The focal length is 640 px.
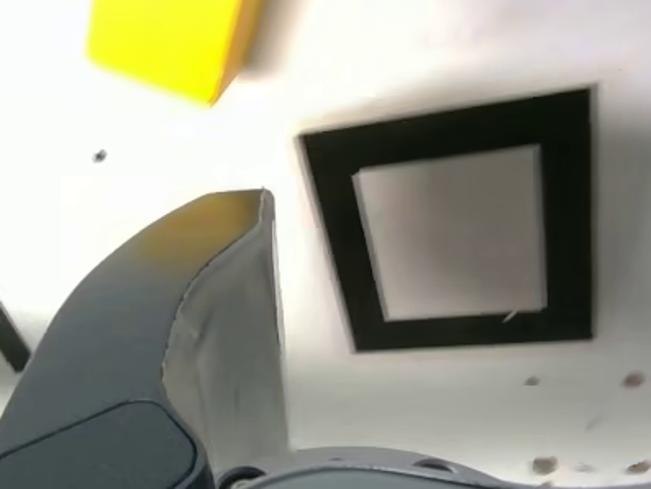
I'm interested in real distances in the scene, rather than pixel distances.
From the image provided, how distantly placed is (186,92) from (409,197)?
0.308 ft

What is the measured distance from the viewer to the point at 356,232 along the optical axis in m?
0.250

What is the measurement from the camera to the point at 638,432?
287 mm

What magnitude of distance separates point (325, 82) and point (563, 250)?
106mm

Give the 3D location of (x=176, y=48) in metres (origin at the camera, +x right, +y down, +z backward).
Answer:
(-0.042, -0.055, -0.176)

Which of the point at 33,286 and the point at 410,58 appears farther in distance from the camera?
the point at 33,286

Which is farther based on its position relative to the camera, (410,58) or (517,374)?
(517,374)

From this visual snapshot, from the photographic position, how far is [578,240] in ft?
0.784

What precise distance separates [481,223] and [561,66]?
0.201ft

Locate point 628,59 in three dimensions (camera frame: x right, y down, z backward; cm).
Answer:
(9.1, -5.6, -20.2)

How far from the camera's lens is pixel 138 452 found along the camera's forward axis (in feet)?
0.224

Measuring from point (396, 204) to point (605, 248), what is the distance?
7.6 cm

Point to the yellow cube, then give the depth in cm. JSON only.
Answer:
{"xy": [176, 0], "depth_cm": 16.8}

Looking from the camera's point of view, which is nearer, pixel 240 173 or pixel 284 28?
pixel 284 28

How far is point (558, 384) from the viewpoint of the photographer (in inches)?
10.99

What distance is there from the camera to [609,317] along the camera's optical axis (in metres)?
0.256

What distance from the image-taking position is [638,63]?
0.202 metres

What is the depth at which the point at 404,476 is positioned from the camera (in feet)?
0.205
